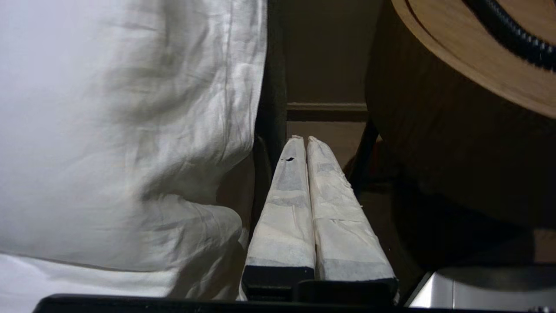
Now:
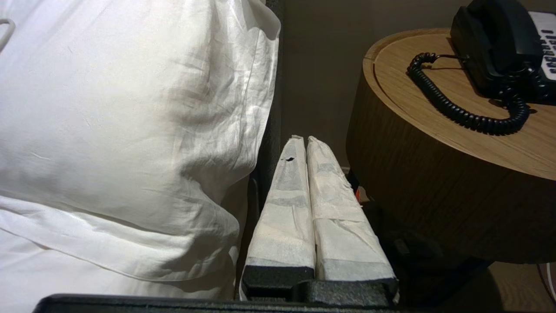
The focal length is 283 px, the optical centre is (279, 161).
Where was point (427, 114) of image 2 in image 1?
[485, 54]
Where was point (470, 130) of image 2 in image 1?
[553, 73]
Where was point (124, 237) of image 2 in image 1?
[89, 283]
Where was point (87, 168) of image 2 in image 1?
[9, 211]
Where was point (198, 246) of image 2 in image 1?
[187, 276]
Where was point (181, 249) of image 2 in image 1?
[165, 288]
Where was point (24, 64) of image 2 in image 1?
out of view
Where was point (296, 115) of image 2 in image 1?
[302, 49]
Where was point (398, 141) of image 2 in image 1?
[442, 97]
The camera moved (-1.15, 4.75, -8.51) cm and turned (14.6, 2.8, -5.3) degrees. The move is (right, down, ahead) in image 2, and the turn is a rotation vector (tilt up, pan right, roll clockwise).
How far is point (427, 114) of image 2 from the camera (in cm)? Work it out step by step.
Same point in image 1: (485, 54)
Lens distortion: small
Corrected for the turn = (485, 54) rotated by (-14.6, -2.8, 5.3) degrees = (460, 150)
Disparity in y = 150 − 114 = 36 px
Pixels from centre = 150 − 161 = -11 px
Depth = (focal length × move down − pixels from centre × move ahead) / disparity = (283 × 4.75 − (-11) × (-8.51)) / 36 = (1344.25 − 93.61) / 36 = 1250.64 / 36 = 34.7 cm
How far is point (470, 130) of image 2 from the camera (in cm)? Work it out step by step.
Same point in image 1: (553, 73)
Lens distortion: small
Corrected for the turn = (553, 73) rotated by (-14.6, -2.8, 5.3) degrees = (522, 173)
Disparity in x = 522 − 470 = 52 px
Pixels from centre = 522 − 279 = 243 px
Depth = (focal length × move right − pixels from centre × move ahead) / disparity = (283 × (-1.15) − 243 × (-8.51)) / 52 = (-325.45 − (-2067.93)) / 52 = 1742.48 / 52 = 33.5 cm
